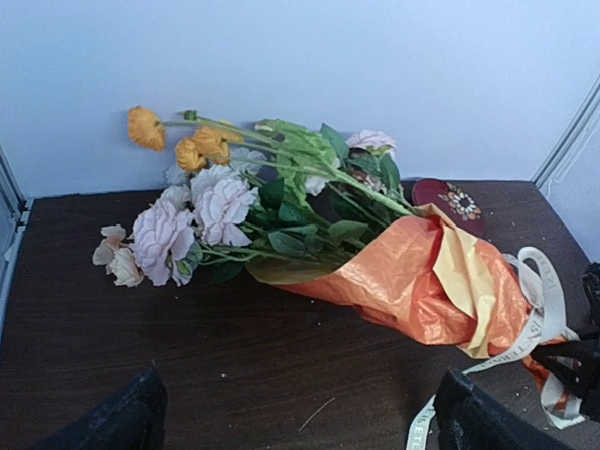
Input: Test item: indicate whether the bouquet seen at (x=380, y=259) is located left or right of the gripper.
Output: Right.
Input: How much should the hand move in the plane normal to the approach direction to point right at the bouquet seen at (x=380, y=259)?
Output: Right: 5.7 centimetres; down: 4.0 centimetres.
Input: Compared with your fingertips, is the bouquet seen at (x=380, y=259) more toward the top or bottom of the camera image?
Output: Top.
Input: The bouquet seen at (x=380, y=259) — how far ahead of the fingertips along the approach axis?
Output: About 14.5 centimetres.
